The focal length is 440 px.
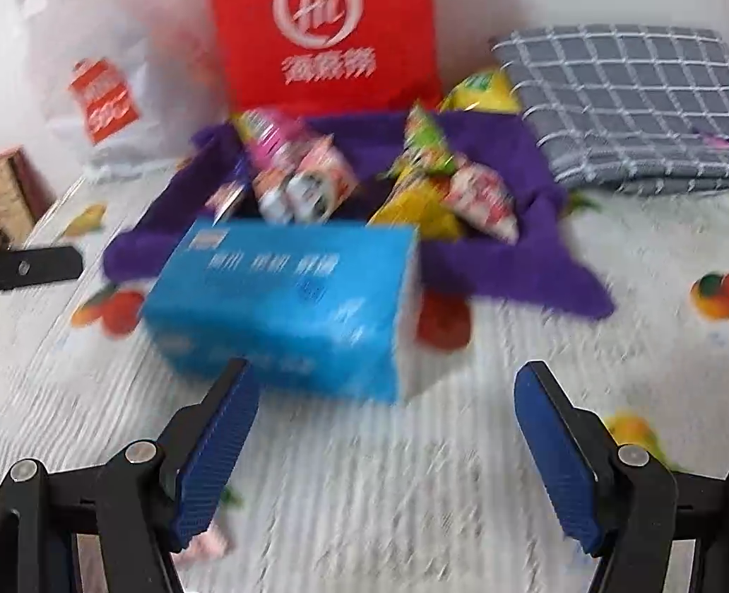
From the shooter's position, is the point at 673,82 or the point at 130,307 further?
the point at 673,82

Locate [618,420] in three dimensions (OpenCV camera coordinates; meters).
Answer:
(0.138, 0.072, 0.204)

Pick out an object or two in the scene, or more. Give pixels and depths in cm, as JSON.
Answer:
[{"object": "snack packets", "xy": [418, 210], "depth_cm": 26.6}, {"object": "towel", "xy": [520, 268], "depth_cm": 25.9}]

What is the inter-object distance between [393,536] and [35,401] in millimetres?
278

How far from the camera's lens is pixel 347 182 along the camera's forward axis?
0.322 meters

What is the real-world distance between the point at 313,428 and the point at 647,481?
0.192m

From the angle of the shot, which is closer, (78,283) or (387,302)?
(387,302)

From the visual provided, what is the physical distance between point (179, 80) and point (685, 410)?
1.775 ft

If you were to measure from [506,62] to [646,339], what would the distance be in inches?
12.93

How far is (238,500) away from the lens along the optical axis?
0.679 ft

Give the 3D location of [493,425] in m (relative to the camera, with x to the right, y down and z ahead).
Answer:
(0.068, 0.070, 0.220)

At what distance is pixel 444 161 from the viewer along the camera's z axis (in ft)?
1.035

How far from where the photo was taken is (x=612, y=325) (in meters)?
0.248

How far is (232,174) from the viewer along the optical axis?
43.2 cm

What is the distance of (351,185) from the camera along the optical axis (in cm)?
32.8

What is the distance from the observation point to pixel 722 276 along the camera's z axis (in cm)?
25.4

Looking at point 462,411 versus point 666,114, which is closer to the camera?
point 462,411

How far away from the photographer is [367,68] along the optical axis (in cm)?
39.5
